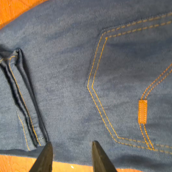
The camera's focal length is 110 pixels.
axial distance tip to the pocket at pixel (133, 75) (centimeters): 6
the pocket at pixel (133, 75) lateral displacement from the fingertips (centimeters): 7 right
vertical fingertip jog to the pocket at pixel (133, 75) in wrist frame (centimeters): 4 up
